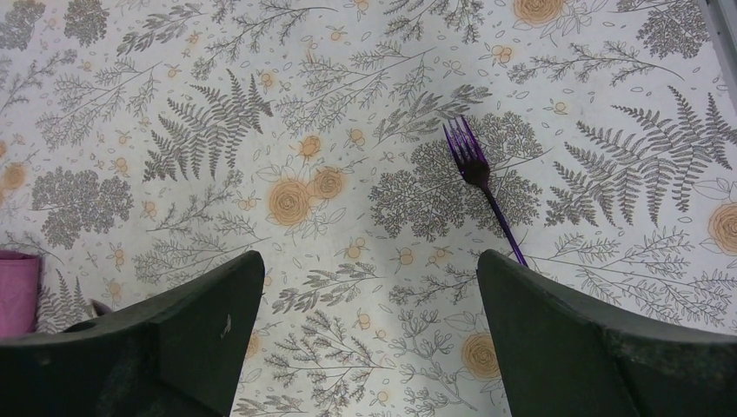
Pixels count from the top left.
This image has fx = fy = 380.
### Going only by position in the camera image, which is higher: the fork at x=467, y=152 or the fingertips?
In the camera image, the fork at x=467, y=152 appears higher than the fingertips.

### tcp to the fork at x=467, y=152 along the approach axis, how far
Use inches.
Roughly 6.5 inches.

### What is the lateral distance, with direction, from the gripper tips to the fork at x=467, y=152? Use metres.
Should be 0.082 metres to the right.

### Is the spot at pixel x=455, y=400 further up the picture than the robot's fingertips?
No.

